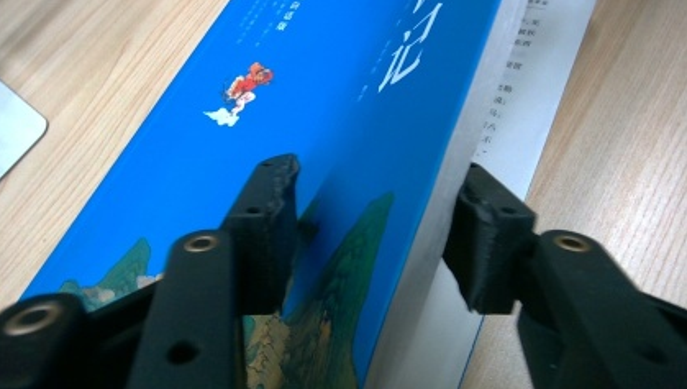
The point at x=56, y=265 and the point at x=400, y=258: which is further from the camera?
The point at x=56, y=265, I'd say.
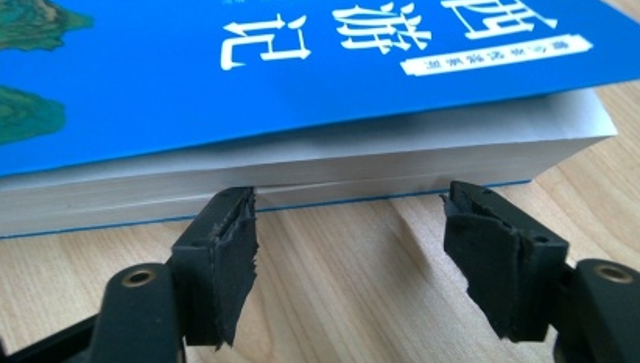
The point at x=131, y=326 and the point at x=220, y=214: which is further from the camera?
The point at x=220, y=214, I'd say.
